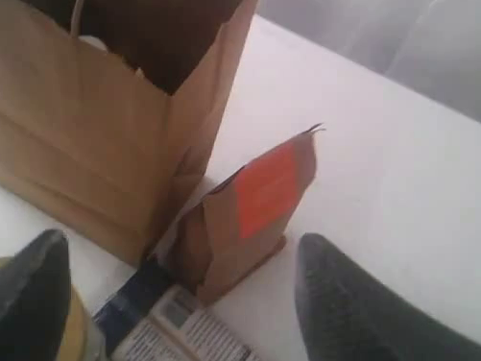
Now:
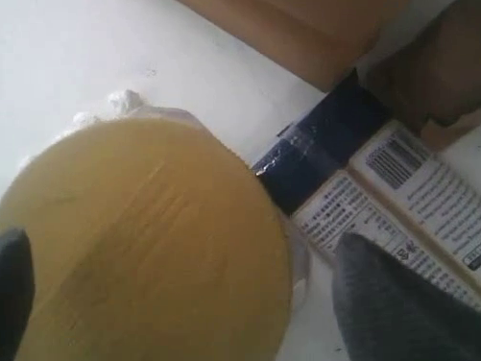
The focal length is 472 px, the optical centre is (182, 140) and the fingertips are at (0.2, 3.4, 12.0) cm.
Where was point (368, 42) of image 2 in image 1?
[157, 233]
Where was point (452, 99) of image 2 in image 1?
[199, 264]
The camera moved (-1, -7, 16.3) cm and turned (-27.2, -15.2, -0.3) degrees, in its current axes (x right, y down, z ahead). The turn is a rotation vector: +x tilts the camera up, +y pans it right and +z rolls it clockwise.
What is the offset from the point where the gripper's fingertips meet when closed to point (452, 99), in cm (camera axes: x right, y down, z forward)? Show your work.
Match in image 1: (199, 264)
Lens distortion: small
With the camera's turn undone = (199, 264) rotated by (27.2, 15.2, 0.3) degrees = (330, 35)
Parallax in x = 330 - 452 = -122 px
Pixels from centre = 330 - 182 = 148 px
Depth = (focal length · move right - pixels from centre · move ahead) / parallax = (472 · (-1) - 148 · 16.3) / (-122) = (-472 - 2412.4) / (-122) = -2884.4 / (-122) = 23.6 cm
Right of the camera ≈ 13.3 cm
Down from the camera ≈ -2.0 cm
From the fingertips = (right, down, depth) - fingertips = (13.3, -2.0, 23.6) - (0.2, 3.4, 12.0) = (13.1, -5.4, 11.6) cm
Between the fingers? no
